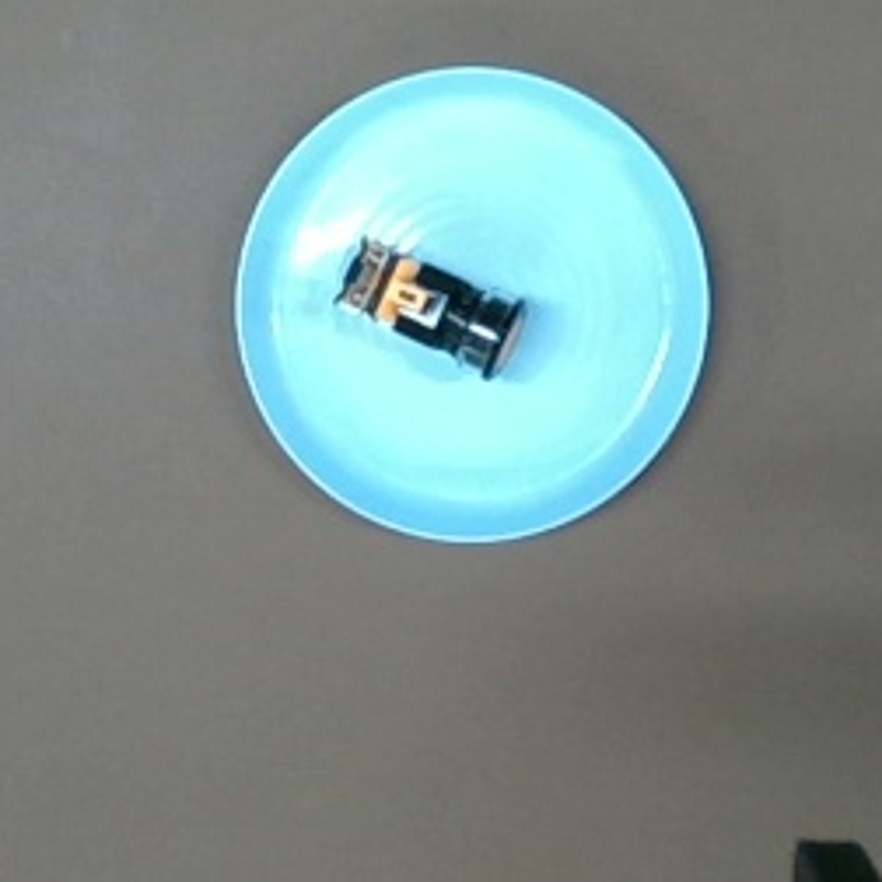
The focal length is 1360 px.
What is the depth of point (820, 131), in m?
0.539
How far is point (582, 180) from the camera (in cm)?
53.8
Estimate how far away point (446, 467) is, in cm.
55.0
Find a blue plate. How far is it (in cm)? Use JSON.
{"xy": [502, 176], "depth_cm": 54.1}
